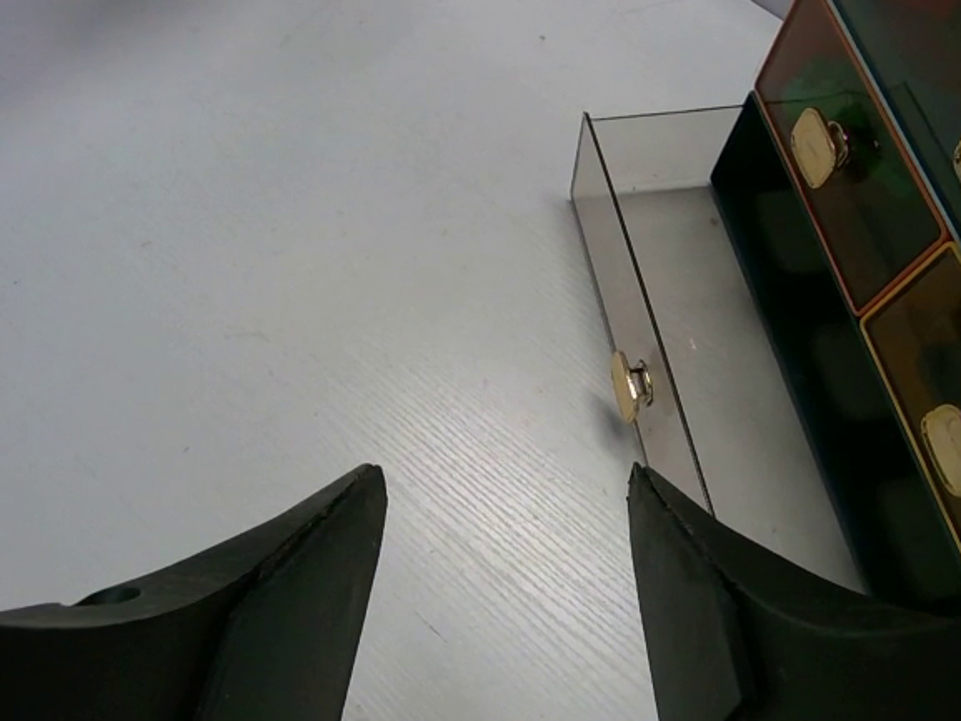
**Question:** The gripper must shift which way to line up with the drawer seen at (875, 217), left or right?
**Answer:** right

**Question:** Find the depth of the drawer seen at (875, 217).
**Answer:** 12 inches

